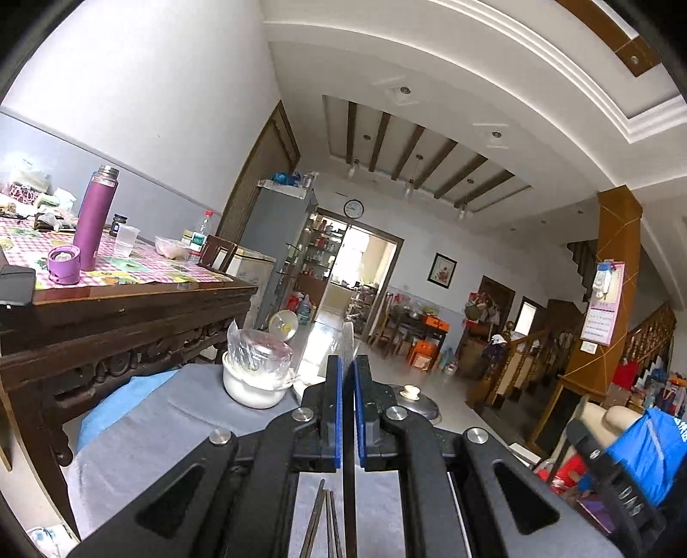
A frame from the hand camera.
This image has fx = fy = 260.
closer to viewer the spot at column 152, row 203 vs the spot at column 366, row 275: spot at column 152, row 203
the spot at column 409, row 287 z distance from camera (feet): 15.8
the spot at column 272, row 310 depth from viewpoint (feet): 10.4
front-most of the spot at column 490, row 159, the spot at column 191, row 167: spot at column 191, row 167
